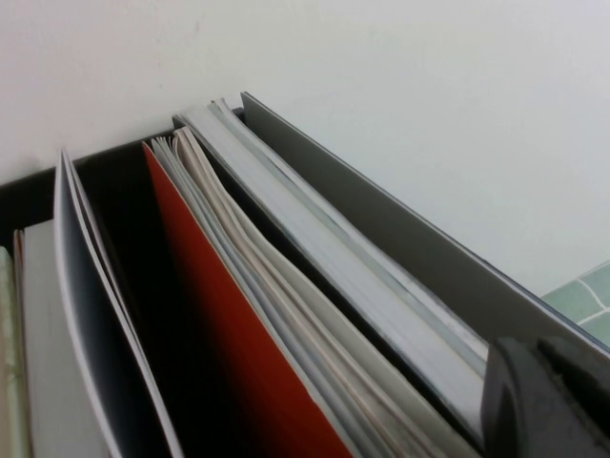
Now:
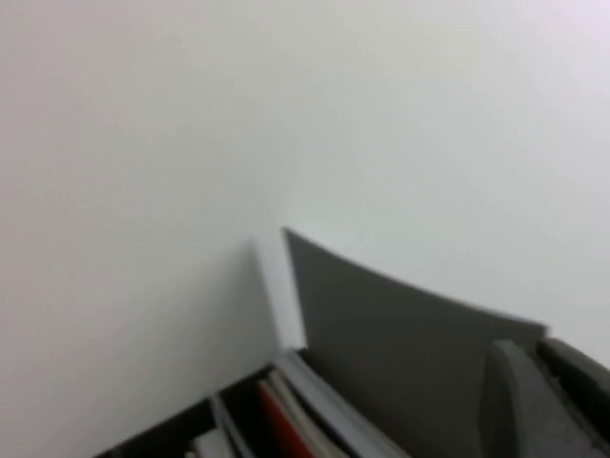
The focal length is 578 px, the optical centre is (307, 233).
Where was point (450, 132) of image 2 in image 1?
out of view
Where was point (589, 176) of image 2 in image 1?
out of view
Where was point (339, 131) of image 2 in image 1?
out of view
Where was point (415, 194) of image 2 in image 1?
out of view
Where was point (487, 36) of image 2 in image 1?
out of view
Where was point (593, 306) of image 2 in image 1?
out of view
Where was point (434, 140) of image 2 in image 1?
out of view
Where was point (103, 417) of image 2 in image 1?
out of view
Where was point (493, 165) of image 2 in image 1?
out of view
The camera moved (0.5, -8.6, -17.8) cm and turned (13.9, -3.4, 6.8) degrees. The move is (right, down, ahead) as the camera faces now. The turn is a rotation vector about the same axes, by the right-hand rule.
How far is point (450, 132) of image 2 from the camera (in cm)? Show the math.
In image 1: out of view, so can't triangulate
Depth: about 49.5 cm
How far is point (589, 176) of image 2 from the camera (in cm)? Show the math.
In image 1: out of view, so can't triangulate
Depth: about 59.5 cm
